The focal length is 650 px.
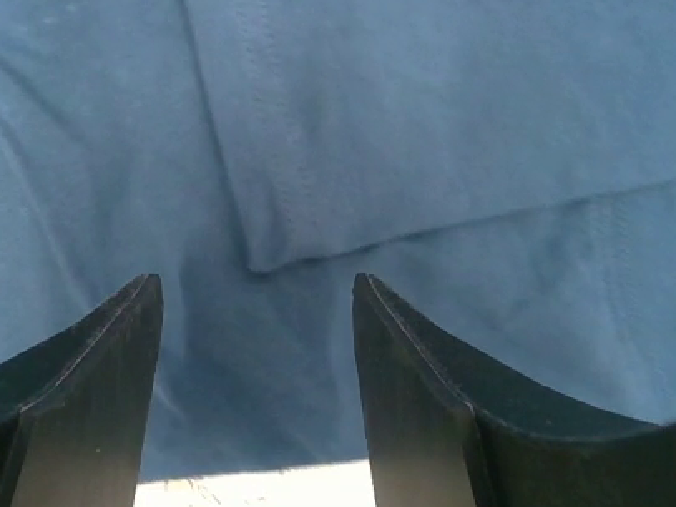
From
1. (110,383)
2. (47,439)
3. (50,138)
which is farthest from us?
(50,138)

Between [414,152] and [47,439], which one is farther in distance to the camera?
[414,152]

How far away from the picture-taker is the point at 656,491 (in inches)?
1.75

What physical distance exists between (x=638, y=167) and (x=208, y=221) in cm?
11.1

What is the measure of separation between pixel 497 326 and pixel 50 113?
13.0 cm

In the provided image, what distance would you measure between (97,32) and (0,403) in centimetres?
11.5

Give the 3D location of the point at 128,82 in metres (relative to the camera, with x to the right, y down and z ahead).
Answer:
(-0.054, -0.044, 0.162)

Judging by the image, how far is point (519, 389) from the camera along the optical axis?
8.8cm

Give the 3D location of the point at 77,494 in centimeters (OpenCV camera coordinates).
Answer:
(-3.4, 3.1, 8.3)

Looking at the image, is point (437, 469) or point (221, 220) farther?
point (221, 220)

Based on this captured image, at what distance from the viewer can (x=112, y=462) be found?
101 millimetres

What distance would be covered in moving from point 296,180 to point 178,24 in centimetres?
5.0

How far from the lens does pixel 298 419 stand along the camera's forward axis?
180 millimetres

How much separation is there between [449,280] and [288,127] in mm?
58

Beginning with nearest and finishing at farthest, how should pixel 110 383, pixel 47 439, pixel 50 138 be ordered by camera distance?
pixel 47 439, pixel 110 383, pixel 50 138

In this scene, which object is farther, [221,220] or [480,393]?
[221,220]

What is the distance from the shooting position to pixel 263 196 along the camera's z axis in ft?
0.552

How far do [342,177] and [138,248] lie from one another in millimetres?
57

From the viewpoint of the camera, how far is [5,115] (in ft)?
0.528

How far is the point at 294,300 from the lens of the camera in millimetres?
174

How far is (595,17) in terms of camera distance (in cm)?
16.5

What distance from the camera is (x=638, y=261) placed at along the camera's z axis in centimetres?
17.8

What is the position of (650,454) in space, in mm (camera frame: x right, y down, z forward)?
(20, 13, 45)
